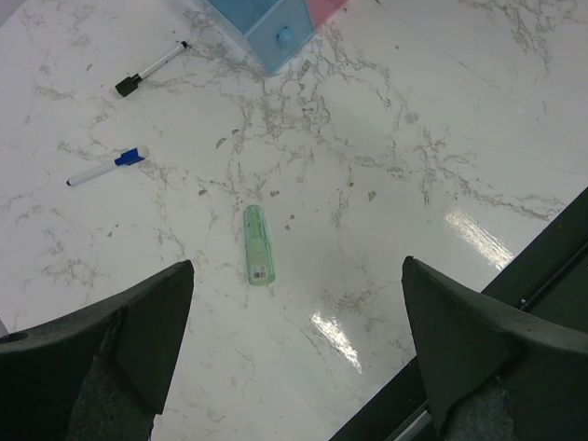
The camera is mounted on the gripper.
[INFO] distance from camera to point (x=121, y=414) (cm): 9.1
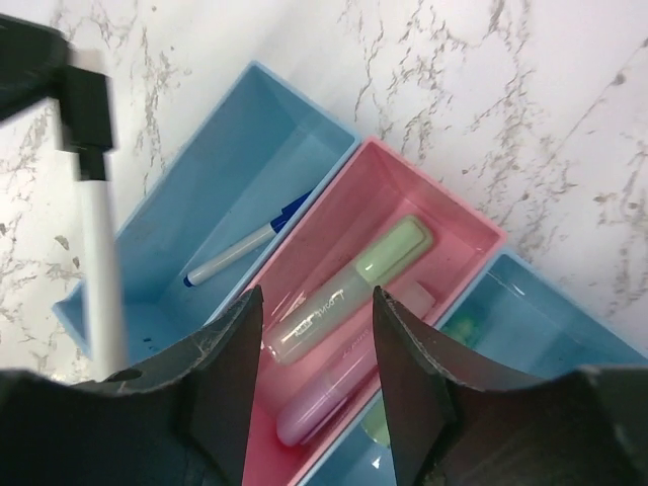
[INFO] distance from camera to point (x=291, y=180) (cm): 25.8
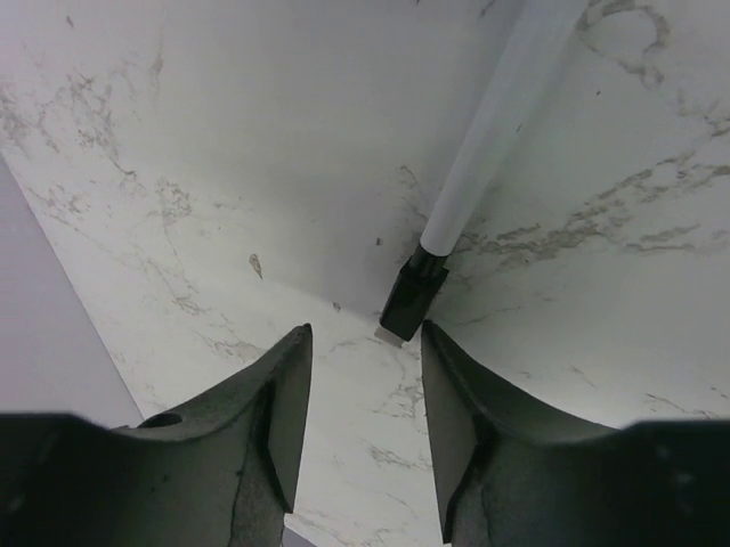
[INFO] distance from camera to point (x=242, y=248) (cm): 17.7
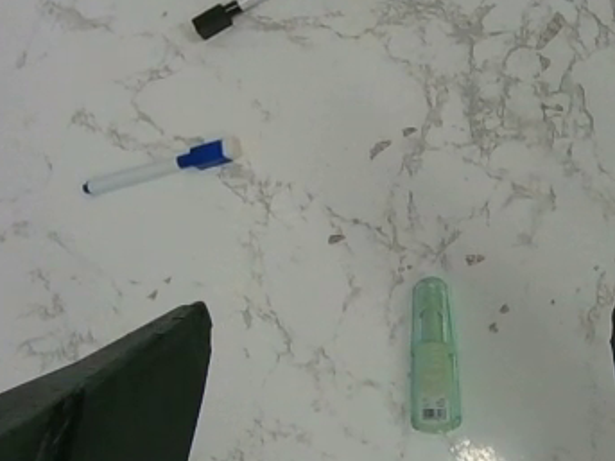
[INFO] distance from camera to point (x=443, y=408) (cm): 37.4
